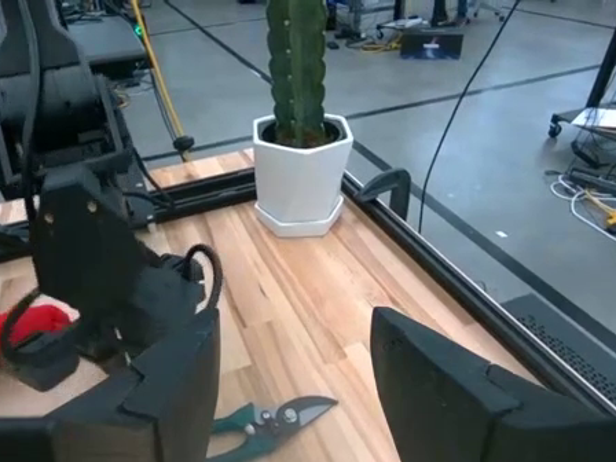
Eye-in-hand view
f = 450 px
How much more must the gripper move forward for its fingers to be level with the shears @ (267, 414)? 9.3 in
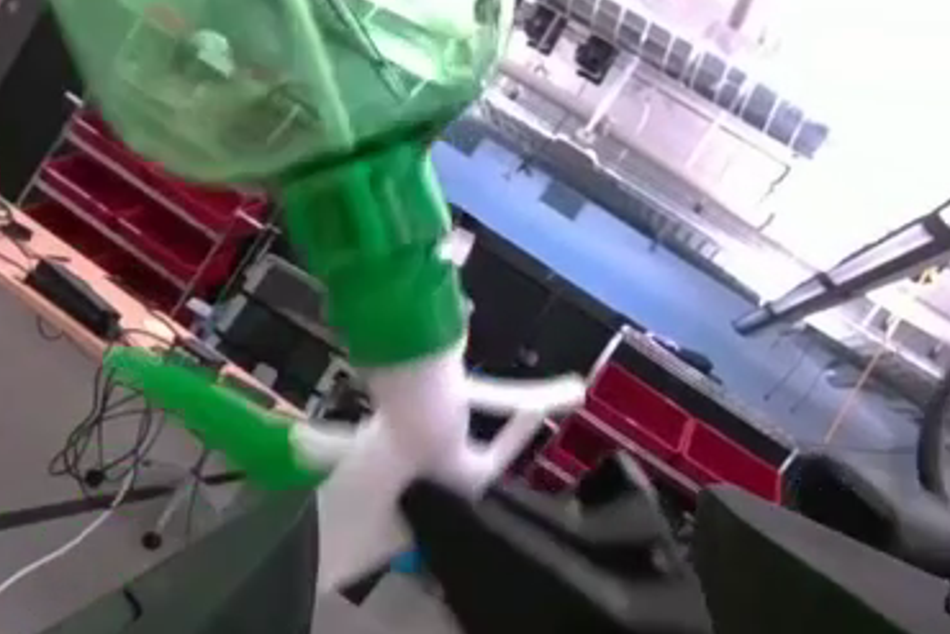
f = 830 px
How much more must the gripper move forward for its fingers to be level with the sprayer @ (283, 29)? 2.5 in
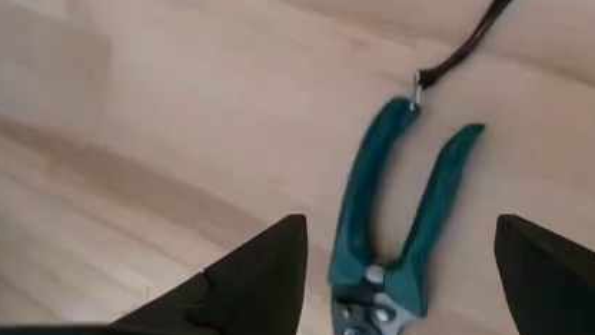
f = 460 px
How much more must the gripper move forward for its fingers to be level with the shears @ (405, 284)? 3.1 in
